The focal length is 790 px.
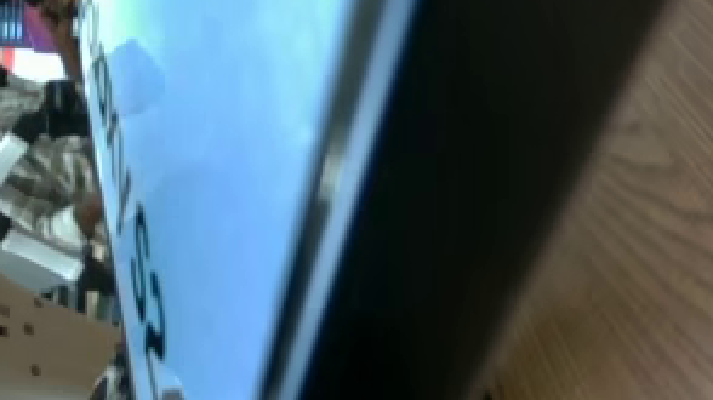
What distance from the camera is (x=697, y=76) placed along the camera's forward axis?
39.3 cm

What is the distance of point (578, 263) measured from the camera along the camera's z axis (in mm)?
466

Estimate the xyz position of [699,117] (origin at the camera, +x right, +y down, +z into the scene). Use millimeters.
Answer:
(153, -39, 394)

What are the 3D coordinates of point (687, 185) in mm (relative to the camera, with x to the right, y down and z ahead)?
(149, -8, 399)

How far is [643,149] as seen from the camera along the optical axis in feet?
1.390

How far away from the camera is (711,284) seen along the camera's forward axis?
1.271 ft

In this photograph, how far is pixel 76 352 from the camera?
338 millimetres

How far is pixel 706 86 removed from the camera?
1.277 feet

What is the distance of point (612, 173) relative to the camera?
1.452 feet

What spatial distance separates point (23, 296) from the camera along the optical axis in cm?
33.2

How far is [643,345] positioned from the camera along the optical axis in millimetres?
424
